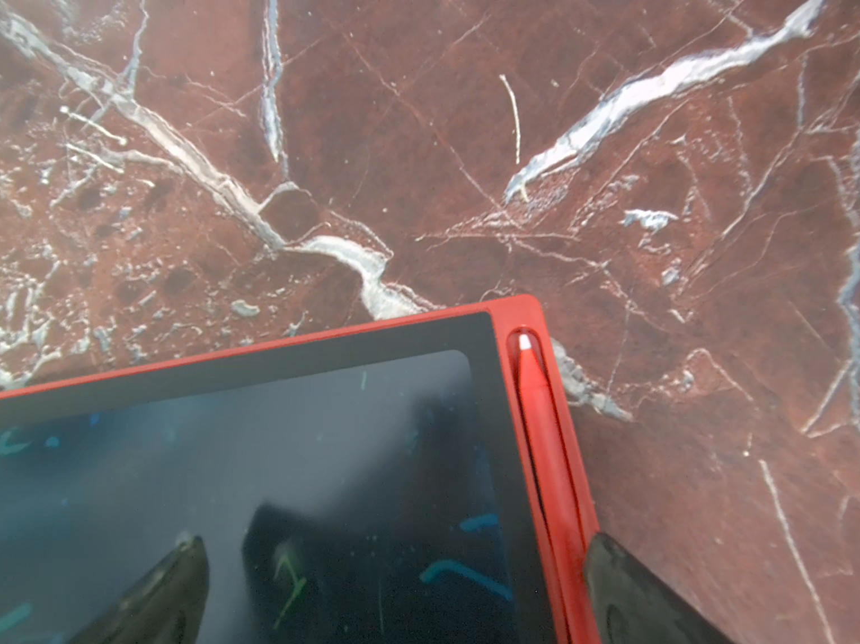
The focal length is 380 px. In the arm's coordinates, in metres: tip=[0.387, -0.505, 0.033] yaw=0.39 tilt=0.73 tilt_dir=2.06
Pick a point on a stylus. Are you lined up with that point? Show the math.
Stylus: at (536, 397)
Going straight down, the gripper lands at: (397, 539)
Error right in the picture: about 0.040 m
Error up in the picture: about 0.037 m
Picture right, in the arm's axes = (cos(yaw), sin(yaw)) = (cos(0.39), sin(0.39)) = (0.925, 0.380)
Picture up, in the arm's axes = (-sin(yaw), cos(yaw)) = (-0.380, 0.925)
Move = error right * picture right + error up * picture up = 0.040 * (0.925, 0.380) + 0.037 * (-0.380, 0.925) = (0.023, 0.049) m
Goal = tip + move = (0.387, -0.505) + (0.023, 0.049) = (0.410, -0.456) m
Distance to move = sqrt(0.023^2 + 0.049^2) = 0.054 m
Lined up (within 0.02 m)? 0.054 >= 0.02, so no
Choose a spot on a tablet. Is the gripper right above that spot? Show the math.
Tablet: at (276, 508)
Going straight down, the gripper lands at: (397, 539)
Error right in the picture: about -0.036 m
Error up in the picture: about 0.007 m
Picture right, in the arm's axes = (cos(yaw), sin(yaw)) = (cos(0.39), sin(0.39)) = (0.925, 0.380)
Picture up, in the arm's axes = (-sin(yaw), cos(yaw)) = (-0.380, 0.925)
Move = error right * picture right + error up * picture up = -0.036 * (0.925, 0.380) + 0.007 * (-0.380, 0.925) = (-0.036, -0.007) m
Goal = tip + move = (0.387, -0.505) + (-0.036, -0.007) = (0.351, -0.512) m
Distance to move = sqrt((-0.036)^2 + (-0.007)^2) = 0.037 m
Lined up (within 0.02 m)? 0.037 >= 0.02, so no
